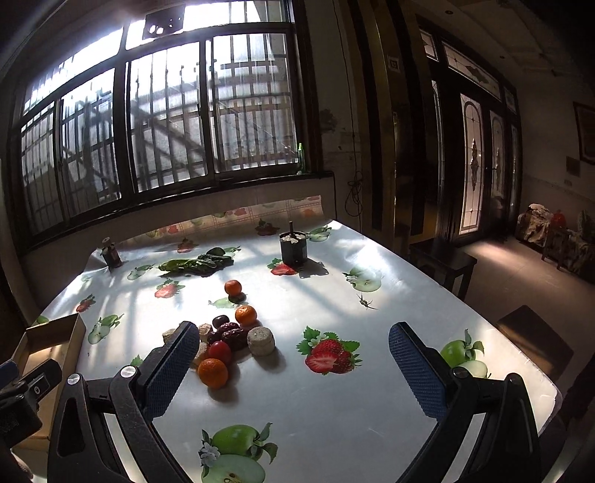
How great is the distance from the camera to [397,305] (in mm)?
321

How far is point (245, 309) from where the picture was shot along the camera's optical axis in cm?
32.0

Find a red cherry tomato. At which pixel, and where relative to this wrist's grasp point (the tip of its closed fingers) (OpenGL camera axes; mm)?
(219,351), offset (-89, -77, -117)

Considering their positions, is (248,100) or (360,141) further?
(360,141)

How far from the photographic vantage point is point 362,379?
0.721 feet

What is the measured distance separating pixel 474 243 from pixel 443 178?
1.108 m

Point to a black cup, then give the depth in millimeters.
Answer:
(294,247), 472 millimeters

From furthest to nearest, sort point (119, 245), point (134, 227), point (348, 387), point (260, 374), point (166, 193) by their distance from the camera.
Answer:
point (166, 193)
point (134, 227)
point (119, 245)
point (260, 374)
point (348, 387)

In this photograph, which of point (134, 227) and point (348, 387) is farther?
point (134, 227)

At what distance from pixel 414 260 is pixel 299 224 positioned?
933mm

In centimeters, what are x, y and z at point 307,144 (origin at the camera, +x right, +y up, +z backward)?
(8.6, 69.6, -129.9)

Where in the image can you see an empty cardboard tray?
[52,334]

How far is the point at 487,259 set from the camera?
182.7 cm

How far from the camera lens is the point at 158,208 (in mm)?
1162

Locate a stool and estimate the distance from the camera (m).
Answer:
(443, 264), 1.038 m

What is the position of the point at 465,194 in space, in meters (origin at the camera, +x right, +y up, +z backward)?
(1.882, 0.686, -1.917)

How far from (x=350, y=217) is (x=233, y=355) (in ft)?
4.674

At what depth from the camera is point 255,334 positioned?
267 mm

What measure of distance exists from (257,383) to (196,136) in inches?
56.93

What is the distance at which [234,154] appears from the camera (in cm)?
130.2

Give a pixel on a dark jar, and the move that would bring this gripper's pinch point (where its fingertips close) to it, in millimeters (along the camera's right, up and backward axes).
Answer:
[112,255], offset (-602, 41, -450)

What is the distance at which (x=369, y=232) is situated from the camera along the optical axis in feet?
5.091
